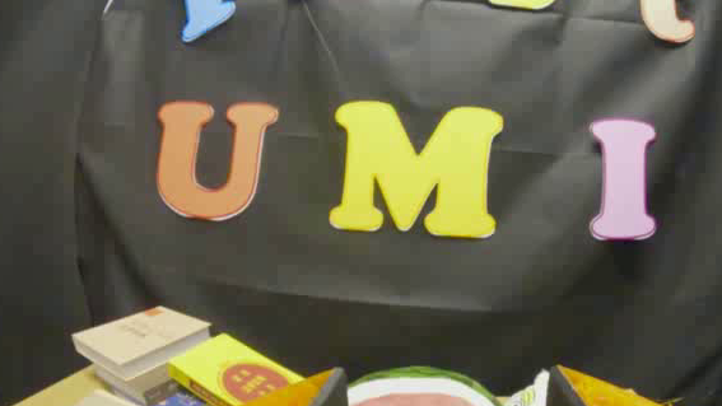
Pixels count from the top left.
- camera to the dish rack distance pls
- Can't see any dish rack
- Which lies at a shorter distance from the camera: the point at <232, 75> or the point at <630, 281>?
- The point at <630, 281>
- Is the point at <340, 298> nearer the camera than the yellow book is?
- No
